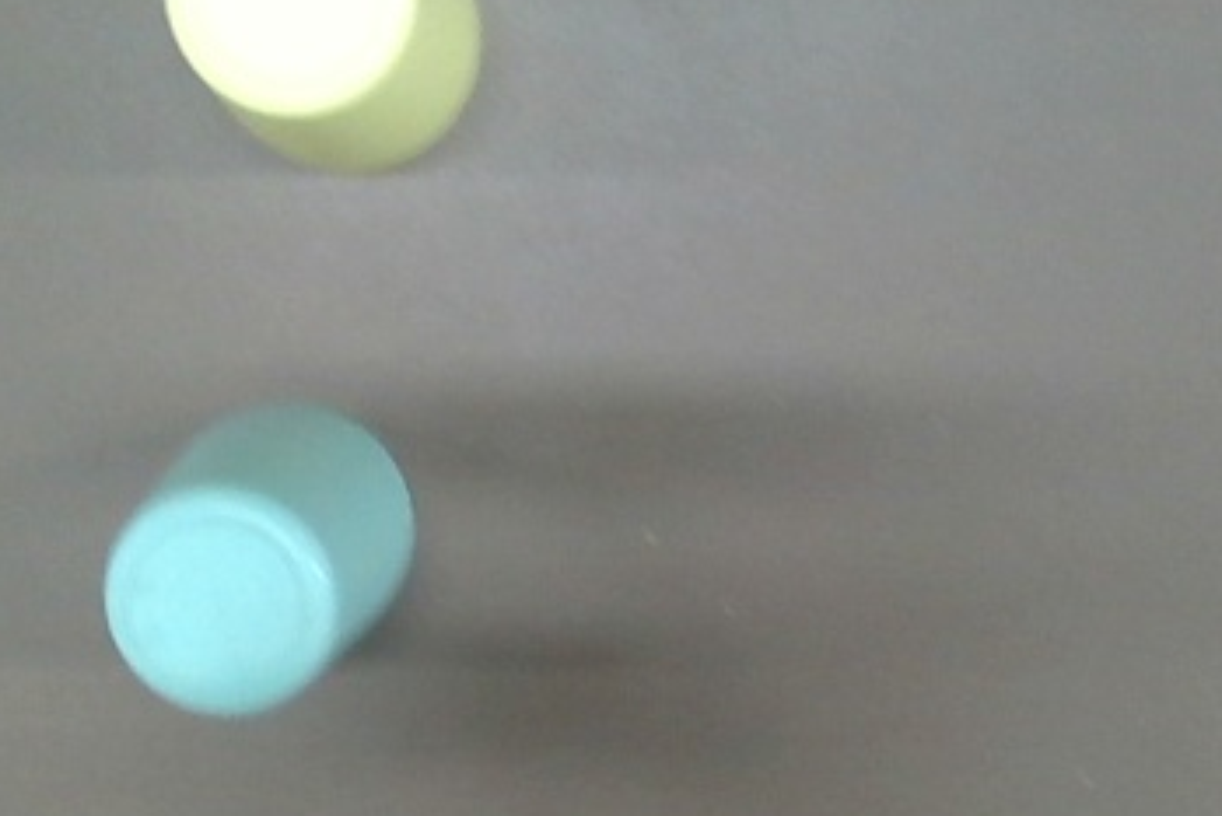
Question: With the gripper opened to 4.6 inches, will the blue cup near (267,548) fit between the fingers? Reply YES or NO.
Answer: YES.

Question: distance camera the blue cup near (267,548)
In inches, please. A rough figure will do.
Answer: 12 inches.

